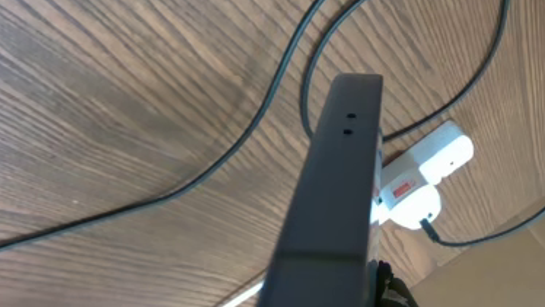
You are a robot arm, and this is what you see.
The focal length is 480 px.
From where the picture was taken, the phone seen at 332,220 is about 79 mm away.
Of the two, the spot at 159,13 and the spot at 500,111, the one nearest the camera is the spot at 159,13.
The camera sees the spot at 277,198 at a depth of 437 mm.
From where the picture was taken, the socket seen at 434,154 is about 442 mm away.
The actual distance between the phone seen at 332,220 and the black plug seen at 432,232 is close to 406 mm.
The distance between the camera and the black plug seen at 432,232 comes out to 452 mm.
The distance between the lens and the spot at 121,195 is 358 mm.
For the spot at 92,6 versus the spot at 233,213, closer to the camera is the spot at 92,6.
